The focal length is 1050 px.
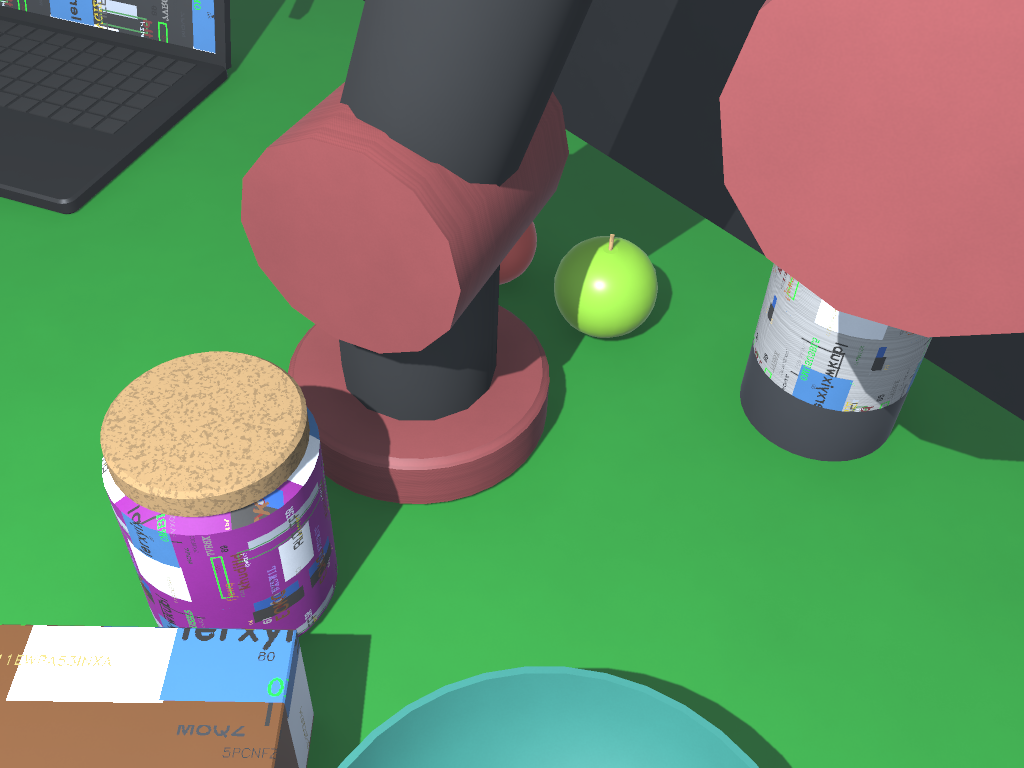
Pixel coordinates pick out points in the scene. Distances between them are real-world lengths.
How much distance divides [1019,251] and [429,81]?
225 mm

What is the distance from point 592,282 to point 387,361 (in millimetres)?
148

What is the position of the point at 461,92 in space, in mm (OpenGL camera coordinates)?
(-19, 110, -396)

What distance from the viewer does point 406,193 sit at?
41.2 centimetres

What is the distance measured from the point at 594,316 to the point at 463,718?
0.268 meters

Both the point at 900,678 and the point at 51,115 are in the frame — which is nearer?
the point at 900,678

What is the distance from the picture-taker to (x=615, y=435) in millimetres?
586

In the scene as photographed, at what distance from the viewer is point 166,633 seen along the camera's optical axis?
406 mm

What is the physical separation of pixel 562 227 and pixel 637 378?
152mm

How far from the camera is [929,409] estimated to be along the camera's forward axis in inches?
24.00

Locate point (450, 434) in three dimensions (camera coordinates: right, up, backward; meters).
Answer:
(-0.031, -0.026, -0.535)

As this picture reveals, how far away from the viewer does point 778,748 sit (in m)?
0.458

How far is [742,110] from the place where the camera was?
259mm

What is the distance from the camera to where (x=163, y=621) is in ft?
1.535

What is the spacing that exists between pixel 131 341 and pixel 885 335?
1.396 ft

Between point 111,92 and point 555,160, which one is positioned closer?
point 555,160

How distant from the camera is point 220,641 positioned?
405 millimetres

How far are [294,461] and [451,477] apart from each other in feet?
0.413

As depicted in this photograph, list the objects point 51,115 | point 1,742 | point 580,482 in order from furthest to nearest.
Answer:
point 51,115, point 580,482, point 1,742

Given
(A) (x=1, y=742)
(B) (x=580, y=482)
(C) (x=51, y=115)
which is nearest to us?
(A) (x=1, y=742)

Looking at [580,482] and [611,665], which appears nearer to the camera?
[611,665]

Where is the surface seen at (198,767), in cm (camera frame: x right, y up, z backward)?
(-11.1, -13.5, -36.9)

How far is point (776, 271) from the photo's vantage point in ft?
1.772
